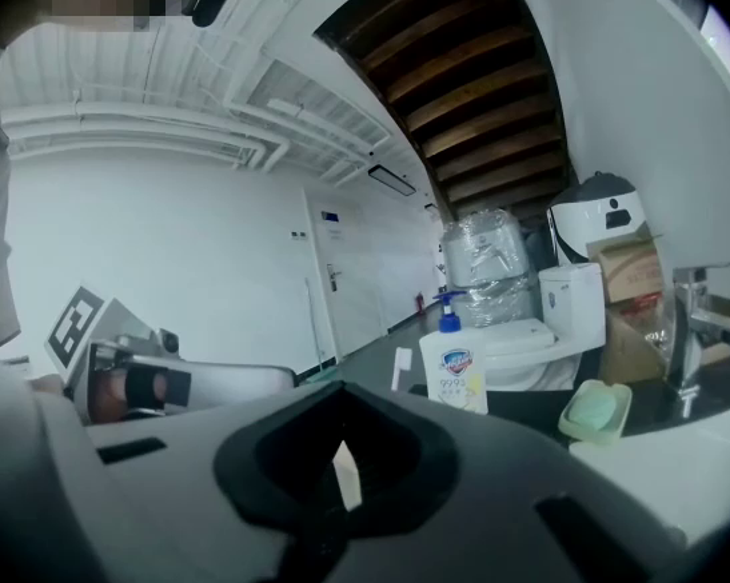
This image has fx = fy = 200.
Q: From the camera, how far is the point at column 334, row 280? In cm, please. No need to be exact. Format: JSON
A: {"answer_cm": 238}
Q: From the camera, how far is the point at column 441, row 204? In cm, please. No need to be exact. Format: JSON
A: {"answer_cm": 207}
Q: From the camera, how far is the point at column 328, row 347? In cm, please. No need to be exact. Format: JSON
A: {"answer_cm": 218}
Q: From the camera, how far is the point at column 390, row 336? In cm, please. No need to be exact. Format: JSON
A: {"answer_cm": 285}
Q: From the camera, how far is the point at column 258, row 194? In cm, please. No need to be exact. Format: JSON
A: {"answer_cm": 179}
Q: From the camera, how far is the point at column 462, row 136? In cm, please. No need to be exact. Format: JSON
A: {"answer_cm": 131}
